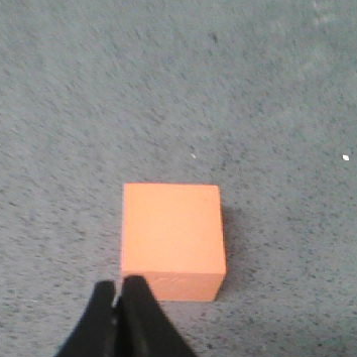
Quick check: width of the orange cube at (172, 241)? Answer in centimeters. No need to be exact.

That'd be about 6 cm.

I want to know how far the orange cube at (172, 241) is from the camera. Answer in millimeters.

I'd estimate 301 mm.

